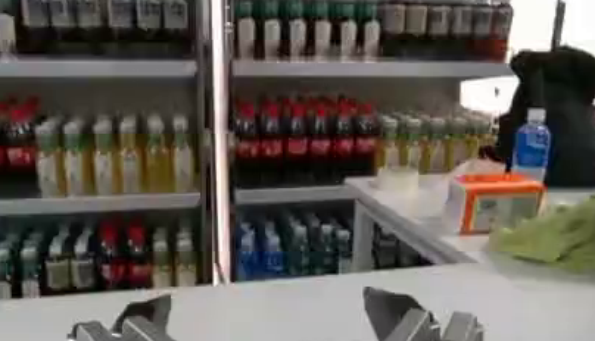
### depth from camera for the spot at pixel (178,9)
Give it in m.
1.31m.

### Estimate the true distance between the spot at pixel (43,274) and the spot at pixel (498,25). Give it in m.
1.53m.

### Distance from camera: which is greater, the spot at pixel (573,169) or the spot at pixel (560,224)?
The spot at pixel (573,169).

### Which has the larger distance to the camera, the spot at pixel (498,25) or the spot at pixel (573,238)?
The spot at pixel (498,25).

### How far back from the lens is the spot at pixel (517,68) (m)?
1.33m.

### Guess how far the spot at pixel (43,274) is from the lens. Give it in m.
1.30m.

